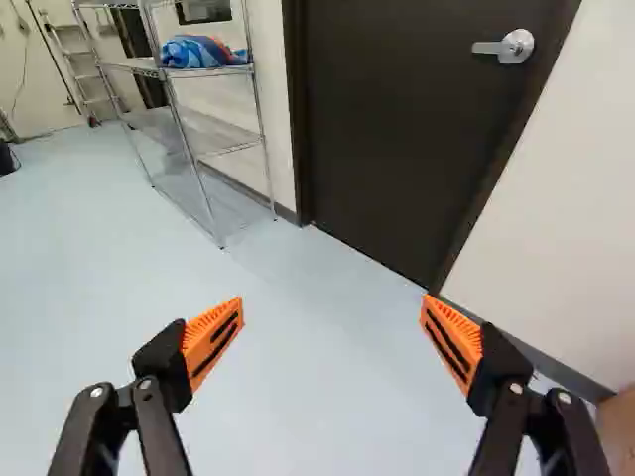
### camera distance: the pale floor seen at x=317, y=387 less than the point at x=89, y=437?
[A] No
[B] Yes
[A] No

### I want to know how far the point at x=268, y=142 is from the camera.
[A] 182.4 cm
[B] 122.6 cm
[B] 122.6 cm

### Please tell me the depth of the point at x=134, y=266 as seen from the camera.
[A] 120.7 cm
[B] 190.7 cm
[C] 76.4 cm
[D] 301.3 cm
[A] 120.7 cm

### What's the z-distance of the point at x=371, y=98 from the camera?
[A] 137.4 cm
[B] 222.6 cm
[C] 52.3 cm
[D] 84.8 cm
[D] 84.8 cm

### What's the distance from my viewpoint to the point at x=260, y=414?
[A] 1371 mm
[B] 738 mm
[B] 738 mm

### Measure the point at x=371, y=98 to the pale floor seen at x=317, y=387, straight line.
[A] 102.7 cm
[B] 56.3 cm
[A] 102.7 cm

